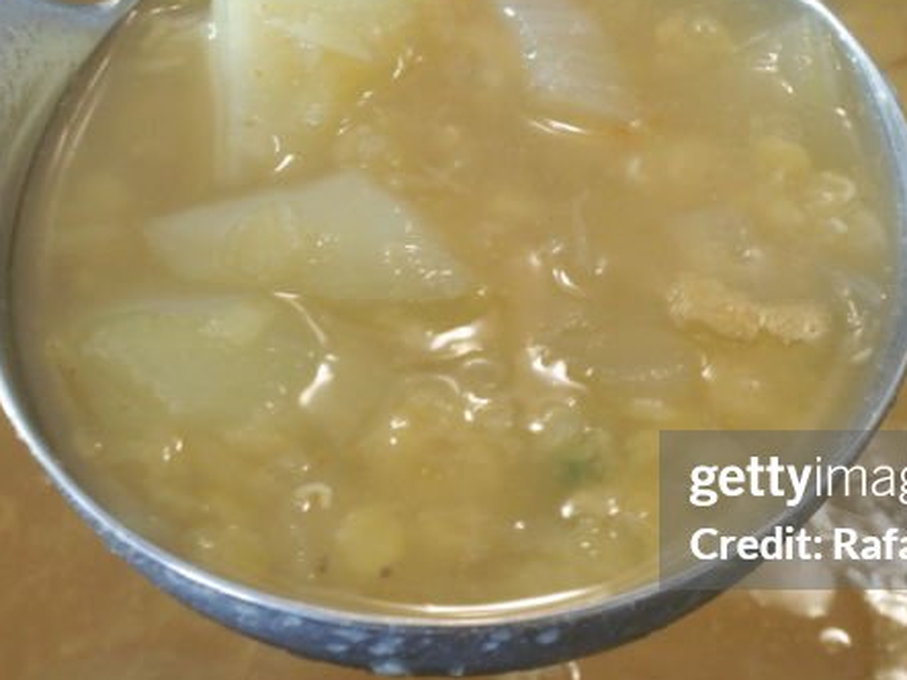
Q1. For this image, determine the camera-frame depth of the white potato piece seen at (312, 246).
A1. 22.8 centimeters

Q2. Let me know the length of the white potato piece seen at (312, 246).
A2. 3.5 centimeters

